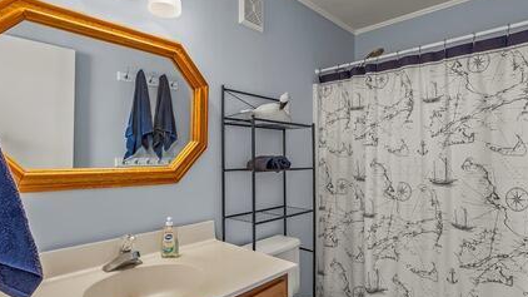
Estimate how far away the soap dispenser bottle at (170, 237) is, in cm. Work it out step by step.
Edge pixels: (170, 216), (170, 258)
Physical size ≈ 18.9 cm
Size in pixels = 258 − 216 = 42 px
Focal length ≈ 320 px
Depth = focal length × physical size / size in pixels = 320 × 18.9 / 42 = 144.0 cm
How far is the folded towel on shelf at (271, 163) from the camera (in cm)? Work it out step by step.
Edge pixels: (246, 163), (291, 163)
Physical size ≈ 25.0 cm
Size in pixels = 291 − 246 = 45 px
Depth = focal length × physical size / size in pixels = 320 × 25.0 / 45 = 177.8 cm
